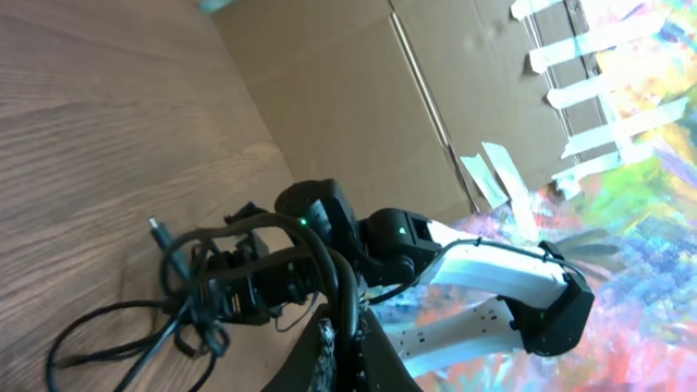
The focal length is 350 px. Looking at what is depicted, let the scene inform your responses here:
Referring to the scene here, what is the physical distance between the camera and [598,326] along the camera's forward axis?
109.5 centimetres

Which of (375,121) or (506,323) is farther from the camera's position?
(375,121)

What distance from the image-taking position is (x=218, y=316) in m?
0.37

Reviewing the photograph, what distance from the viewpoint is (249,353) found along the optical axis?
516 mm

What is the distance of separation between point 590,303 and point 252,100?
2.896ft

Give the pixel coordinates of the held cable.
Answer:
(347,326)

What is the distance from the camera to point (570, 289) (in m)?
0.43

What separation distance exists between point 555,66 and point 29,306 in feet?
3.58

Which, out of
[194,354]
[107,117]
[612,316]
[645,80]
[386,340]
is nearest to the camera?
[386,340]

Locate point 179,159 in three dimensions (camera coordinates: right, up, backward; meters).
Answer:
(-0.267, 0.058, -0.552)

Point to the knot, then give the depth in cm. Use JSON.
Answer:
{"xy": [196, 316], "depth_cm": 37.6}

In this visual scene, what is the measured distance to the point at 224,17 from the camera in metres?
0.95

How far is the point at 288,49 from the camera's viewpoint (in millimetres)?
950

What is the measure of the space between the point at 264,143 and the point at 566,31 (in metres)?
0.82

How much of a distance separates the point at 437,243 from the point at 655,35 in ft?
3.05

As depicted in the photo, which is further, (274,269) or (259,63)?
(259,63)

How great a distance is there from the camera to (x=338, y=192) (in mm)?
360

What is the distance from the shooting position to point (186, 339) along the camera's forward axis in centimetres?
41.1

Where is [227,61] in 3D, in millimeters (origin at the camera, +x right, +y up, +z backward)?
(-321, 354, -922)
